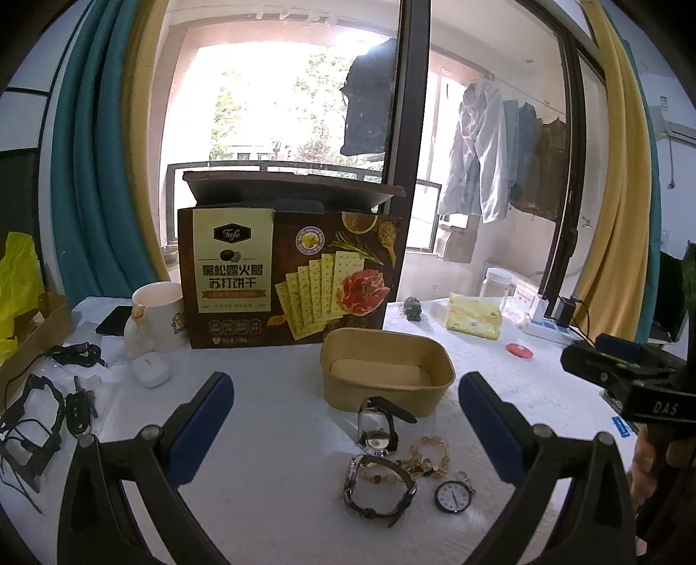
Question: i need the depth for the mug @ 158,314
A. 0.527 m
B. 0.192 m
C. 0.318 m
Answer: C

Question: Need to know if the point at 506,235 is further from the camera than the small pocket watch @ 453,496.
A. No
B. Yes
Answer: B

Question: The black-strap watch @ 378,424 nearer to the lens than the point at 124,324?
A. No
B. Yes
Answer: B

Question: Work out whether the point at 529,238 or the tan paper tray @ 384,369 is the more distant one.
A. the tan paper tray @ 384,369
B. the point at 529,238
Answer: B

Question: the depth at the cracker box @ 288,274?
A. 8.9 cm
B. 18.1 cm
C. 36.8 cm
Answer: C

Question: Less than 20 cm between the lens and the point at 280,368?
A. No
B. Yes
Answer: A

